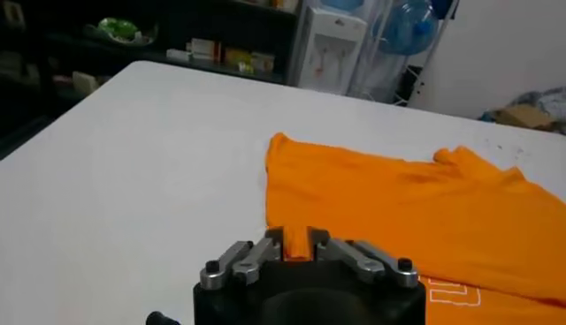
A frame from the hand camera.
Need to know the nearer one: the spot at pixel (105, 241) or the spot at pixel (49, 127).

The spot at pixel (105, 241), I think.

Checking: how far is the spot at pixel (296, 123) from the spot at pixel (49, 127), in cm?

Somewhere around 38.8 centimetres.

How far apart are the spot at pixel (81, 273) and the spot at pixel (133, 31) in real space, point to point, in cm?

They're about 172.3 centimetres apart.

Give me the range from the camera to the spot at pixel (133, 31). Measure in cm.

The camera is 159.8 centimetres from the spot at pixel (133, 31).

What's the camera depth reading for the spot at pixel (81, 273), in cm?

Somewhere near 24.6 centimetres.

Distance of the spot at pixel (293, 165) from the lens, in cm?

About 43.4 centimetres.

Give the depth of the spot at pixel (327, 214) relative to the camera. Measure in cm.

I'd estimate 36.3 centimetres.

From the camera's point of view, is the spot at pixel (296, 123) more than 100 centimetres away? Return a boolean.

false

